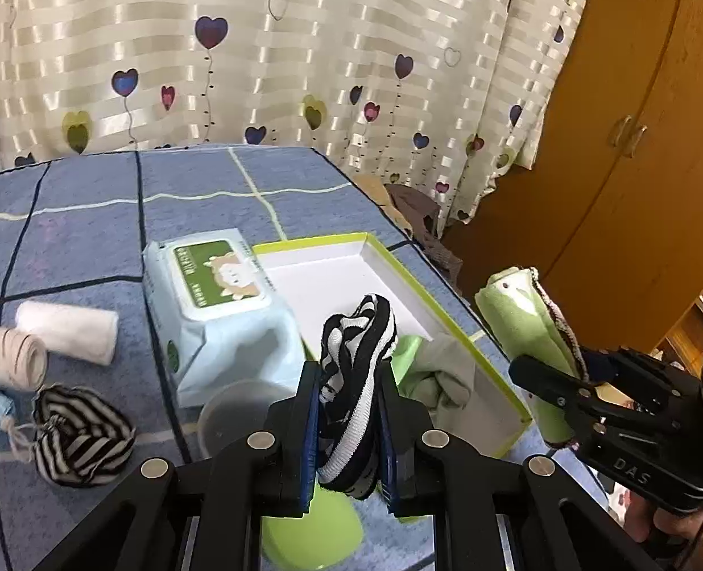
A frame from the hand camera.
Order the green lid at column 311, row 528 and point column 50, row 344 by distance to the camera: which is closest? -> the green lid at column 311, row 528
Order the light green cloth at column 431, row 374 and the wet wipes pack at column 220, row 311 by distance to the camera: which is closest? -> the wet wipes pack
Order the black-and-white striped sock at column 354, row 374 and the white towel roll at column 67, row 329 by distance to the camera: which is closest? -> the black-and-white striped sock
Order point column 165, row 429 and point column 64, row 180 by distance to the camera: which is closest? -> point column 165, row 429
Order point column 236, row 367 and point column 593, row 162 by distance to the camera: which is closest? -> point column 236, row 367
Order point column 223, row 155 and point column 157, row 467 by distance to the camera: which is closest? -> point column 157, row 467
